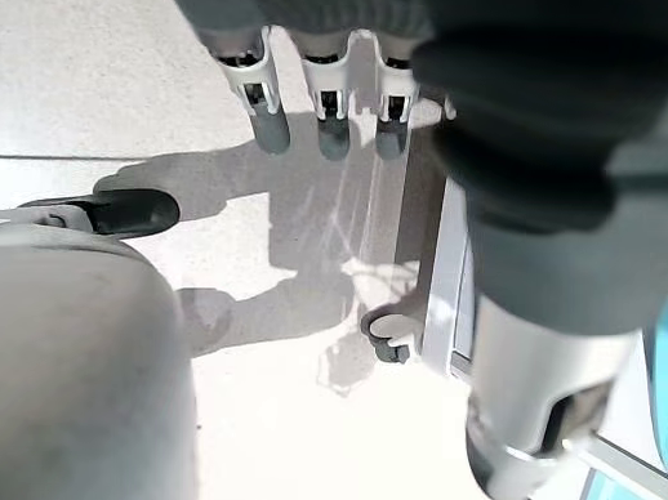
Question: The surface at x=274, y=236: less than 48 centimetres from camera?
A) No
B) Yes
Answer: A

Question: Which one's further back, the surface at x=302, y=290 or the surface at x=139, y=172?
A) the surface at x=302, y=290
B) the surface at x=139, y=172
Answer: A

Question: Say how far the surface at x=209, y=116 is from the surface at x=274, y=236.
A) 21.0 centimetres
B) 105.9 centimetres
C) 36.0 centimetres
D) 61.7 centimetres
Answer: A

Question: From the surface at x=227, y=431, how far is the surface at x=302, y=290?
A) 49.0 centimetres
B) 28.7 centimetres
Answer: B

